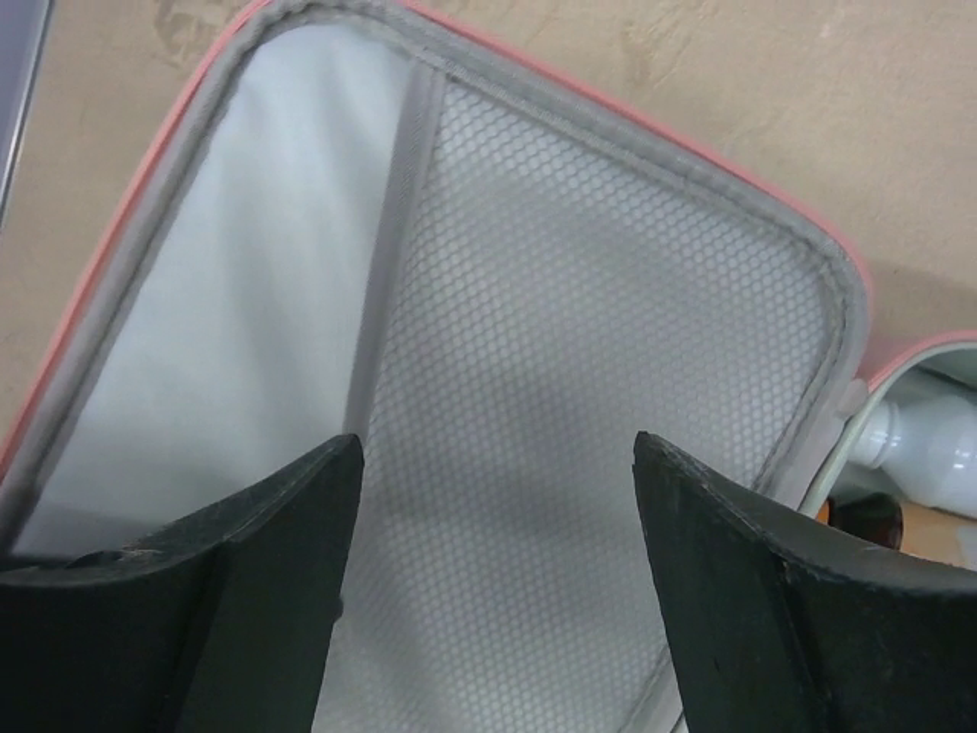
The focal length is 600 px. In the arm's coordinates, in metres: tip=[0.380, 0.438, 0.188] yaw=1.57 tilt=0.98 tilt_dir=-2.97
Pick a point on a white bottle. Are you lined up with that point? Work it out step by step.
White bottle: pixel (916, 435)
Going straight down, the gripper lands at: (529, 443)
Gap right in the picture ≈ 0.137 m
Gap up in the picture ≈ 0.001 m
Picture right, in the arm's axes = (cos(yaw), sin(yaw)) = (cos(1.57), sin(1.57)) = (0.001, 1.000)
Picture up, in the arm's axes = (-sin(yaw), cos(yaw)) = (-1.000, 0.001)
Move = gap right × picture right + gap up × picture up = 0.137 × (0.001, 1.000) + 0.001 × (-1.000, 0.001) = (-0.001, 0.137) m
New position = tip + move = (0.380, 0.438) + (-0.001, 0.137) = (0.379, 0.575) m
Distance to move = √((-0.001)² + 0.137²) = 0.137 m
Lined up (within 0.02 m)? 0.137 ≥ 0.02, so no
